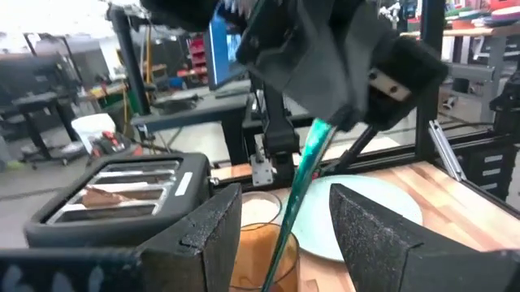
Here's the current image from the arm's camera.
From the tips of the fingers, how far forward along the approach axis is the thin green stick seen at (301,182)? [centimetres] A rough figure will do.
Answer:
1 cm
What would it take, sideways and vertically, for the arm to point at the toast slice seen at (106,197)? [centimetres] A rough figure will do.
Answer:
24 cm left and 14 cm down
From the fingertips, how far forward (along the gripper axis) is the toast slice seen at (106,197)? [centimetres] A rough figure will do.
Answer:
24 cm
